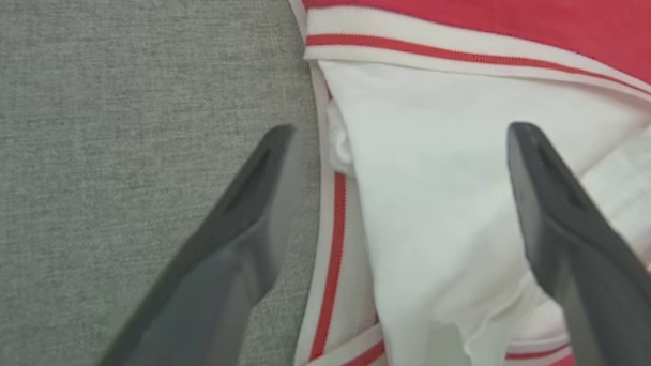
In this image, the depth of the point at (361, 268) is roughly 0.156 m.
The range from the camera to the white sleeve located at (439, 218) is 0.156 m.
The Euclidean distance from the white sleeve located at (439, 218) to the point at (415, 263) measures 0.015 m.
